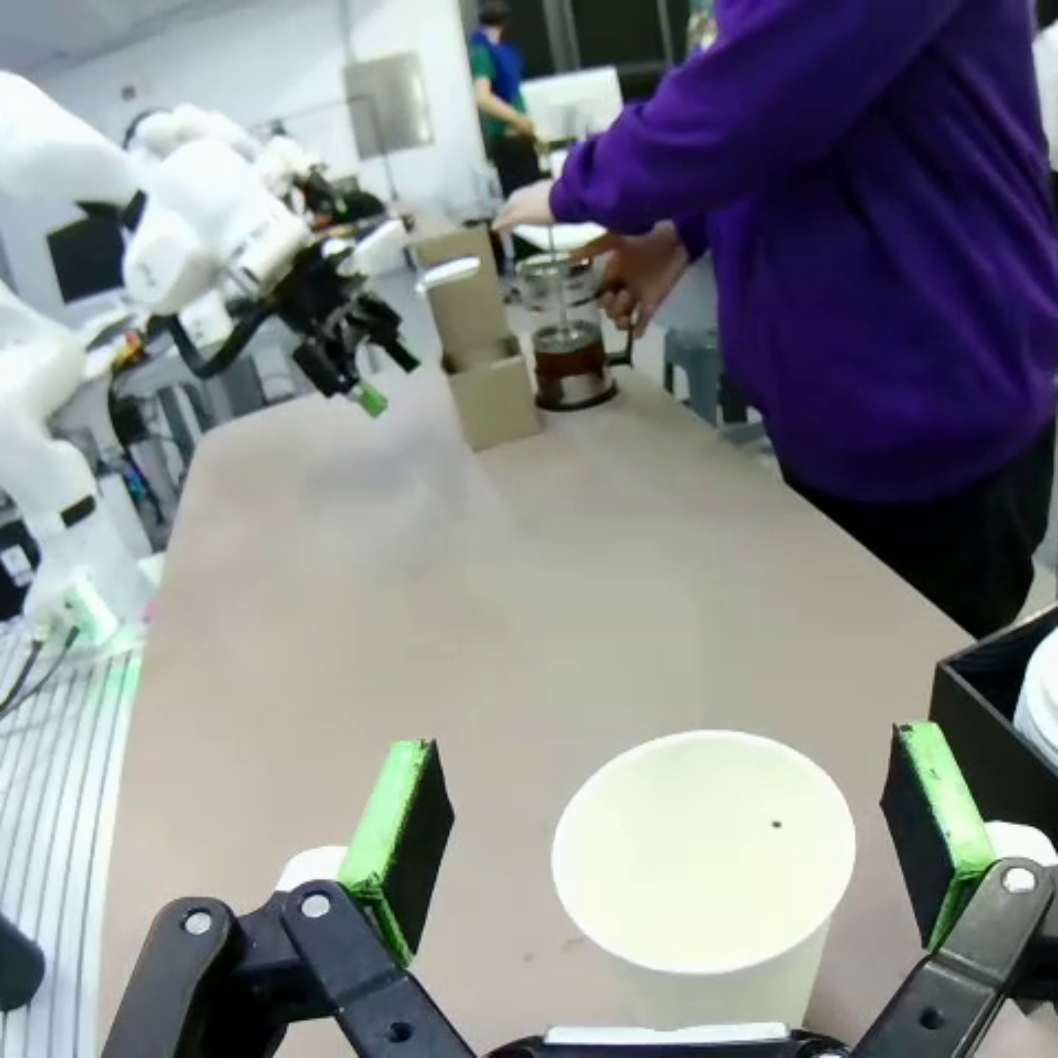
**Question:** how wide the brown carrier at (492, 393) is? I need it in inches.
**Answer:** 3.3

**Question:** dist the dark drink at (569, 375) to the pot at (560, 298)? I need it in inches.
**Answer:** 3.6

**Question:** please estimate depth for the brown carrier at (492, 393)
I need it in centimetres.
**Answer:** 84.6

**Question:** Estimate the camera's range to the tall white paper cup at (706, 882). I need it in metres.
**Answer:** 0.251

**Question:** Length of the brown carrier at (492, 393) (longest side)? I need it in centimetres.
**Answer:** 24.3

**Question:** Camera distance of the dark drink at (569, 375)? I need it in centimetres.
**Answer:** 90.7

